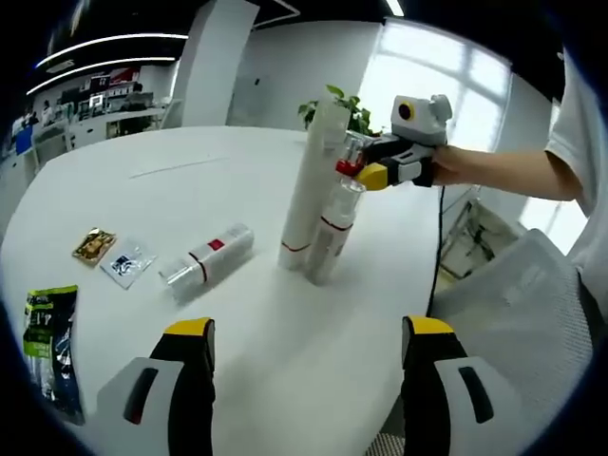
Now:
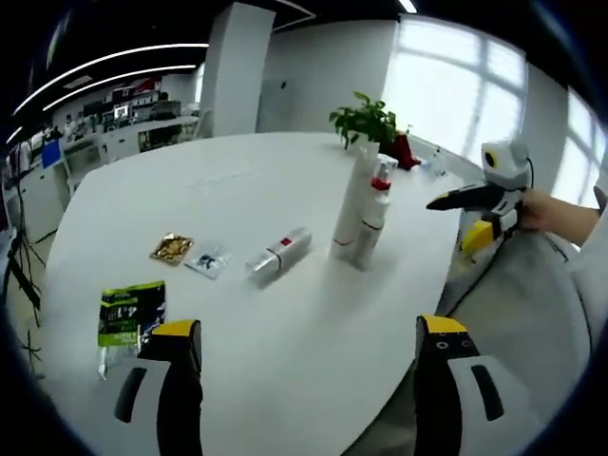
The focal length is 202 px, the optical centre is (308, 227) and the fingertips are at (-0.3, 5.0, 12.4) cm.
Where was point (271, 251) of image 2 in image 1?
[194, 256]
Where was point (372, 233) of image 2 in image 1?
[336, 235]
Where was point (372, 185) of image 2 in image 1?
[338, 169]
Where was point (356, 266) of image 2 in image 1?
[312, 279]
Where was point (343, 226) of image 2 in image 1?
[295, 224]
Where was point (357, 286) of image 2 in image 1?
[313, 305]
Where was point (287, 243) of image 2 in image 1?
[217, 247]
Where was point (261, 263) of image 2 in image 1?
[179, 273]
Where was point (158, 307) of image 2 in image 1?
[69, 317]
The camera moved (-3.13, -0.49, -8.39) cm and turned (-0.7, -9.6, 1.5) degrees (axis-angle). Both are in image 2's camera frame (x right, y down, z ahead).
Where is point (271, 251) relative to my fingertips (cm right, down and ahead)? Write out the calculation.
In image 1: (194, 256)
Lens distortion: too large to triangulate
Depth ≈ 27.8 cm
Right of the camera = (x - centre x) · depth / focal length = (271 - 308) · 27.8 / 202 = -5.1 cm
Down from the camera = (y - centre y) · depth / focal length = (251 - 227) · 27.8 / 202 = 3.3 cm
From the fingertips = (right, down, depth) - fingertips = (-5.1, 3.3, 27.8) - (-0.3, 5.0, 12.4) = (-4.8, -1.7, 15.4) cm
Between the fingers? no
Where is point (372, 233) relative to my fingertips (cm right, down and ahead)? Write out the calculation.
In image 1: (336, 235)
Lens distortion: small
Without the rotation = (336, 235) rotated by (0.7, 9.6, -1.5) degrees = (372, 232)
Disparity in y = 232 - 233 = -1 px, too small to triangulate
Depth ≈ 27.1 cm
Right of the camera ≈ 9.0 cm
Down from the camera ≈ 0.7 cm
From the fingertips = (right, down, depth) - fingertips = (9.0, 0.7, 27.1) - (-0.3, 5.0, 12.4) = (9.3, -4.3, 14.7) cm
Between the fingers? no
